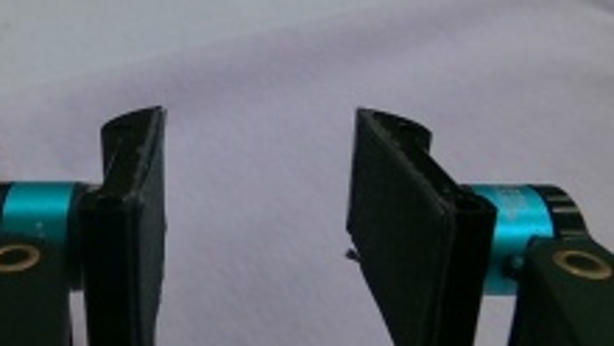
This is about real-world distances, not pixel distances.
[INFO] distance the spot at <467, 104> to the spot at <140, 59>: 13.9 cm
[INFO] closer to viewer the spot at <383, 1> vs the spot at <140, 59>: the spot at <140, 59>
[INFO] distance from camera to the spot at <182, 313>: 16.1 cm
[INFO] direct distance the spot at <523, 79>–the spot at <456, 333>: 23.8 cm
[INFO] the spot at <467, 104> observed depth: 26.9 cm
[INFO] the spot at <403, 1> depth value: 30.6 cm
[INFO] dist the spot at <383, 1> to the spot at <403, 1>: 1.2 cm
